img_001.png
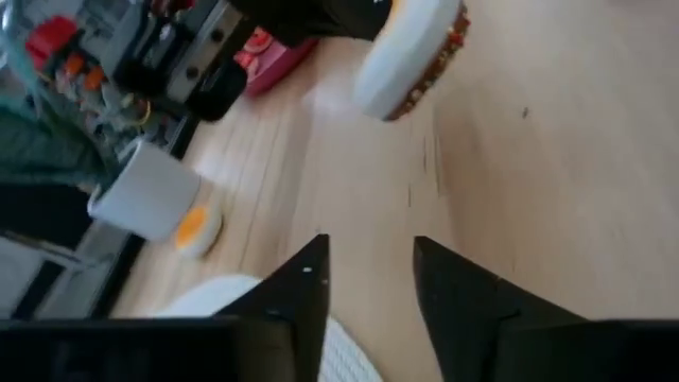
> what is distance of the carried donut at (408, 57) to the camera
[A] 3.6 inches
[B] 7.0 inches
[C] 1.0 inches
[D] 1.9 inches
[A]
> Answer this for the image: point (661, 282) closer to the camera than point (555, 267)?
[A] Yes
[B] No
[A]
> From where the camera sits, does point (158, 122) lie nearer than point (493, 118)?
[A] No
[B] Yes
[A]
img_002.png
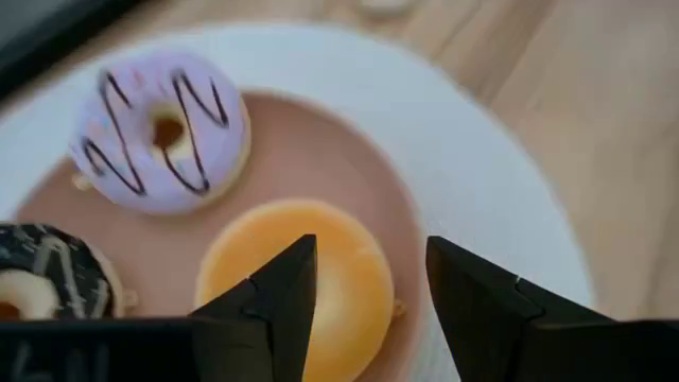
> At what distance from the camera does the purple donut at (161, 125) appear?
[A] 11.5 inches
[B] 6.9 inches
[B]
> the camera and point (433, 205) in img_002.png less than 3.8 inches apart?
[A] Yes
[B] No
[B]
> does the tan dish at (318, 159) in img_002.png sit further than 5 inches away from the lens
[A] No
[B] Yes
[B]
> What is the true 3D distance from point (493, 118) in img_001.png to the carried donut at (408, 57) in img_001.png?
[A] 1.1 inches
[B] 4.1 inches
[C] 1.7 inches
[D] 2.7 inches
[B]
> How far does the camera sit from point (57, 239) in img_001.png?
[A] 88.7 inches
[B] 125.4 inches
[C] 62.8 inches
[B]
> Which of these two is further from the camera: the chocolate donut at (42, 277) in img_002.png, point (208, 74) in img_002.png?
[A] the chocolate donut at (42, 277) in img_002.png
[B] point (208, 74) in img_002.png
[B]
